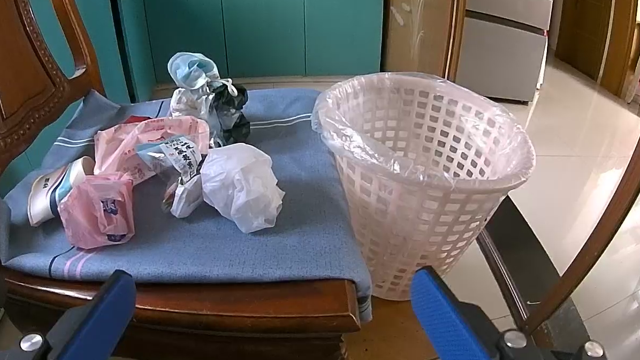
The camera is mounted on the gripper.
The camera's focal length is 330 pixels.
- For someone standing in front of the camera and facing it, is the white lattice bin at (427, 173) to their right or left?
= left
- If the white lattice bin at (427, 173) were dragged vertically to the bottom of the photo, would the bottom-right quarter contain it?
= yes
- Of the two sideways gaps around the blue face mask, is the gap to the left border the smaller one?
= yes
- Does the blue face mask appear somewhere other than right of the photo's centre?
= yes
